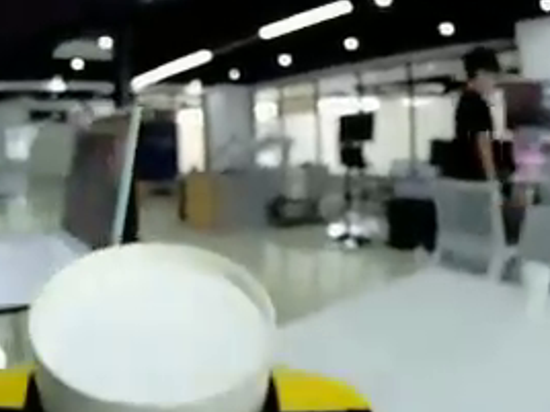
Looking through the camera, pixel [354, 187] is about 5.335 metres away.
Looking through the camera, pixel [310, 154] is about 5.585 metres away.
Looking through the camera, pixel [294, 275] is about 3.854 metres away.
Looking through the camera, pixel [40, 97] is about 4.970 metres away.
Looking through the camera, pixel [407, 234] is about 4.379 metres away.
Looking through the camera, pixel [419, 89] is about 5.316 metres away.
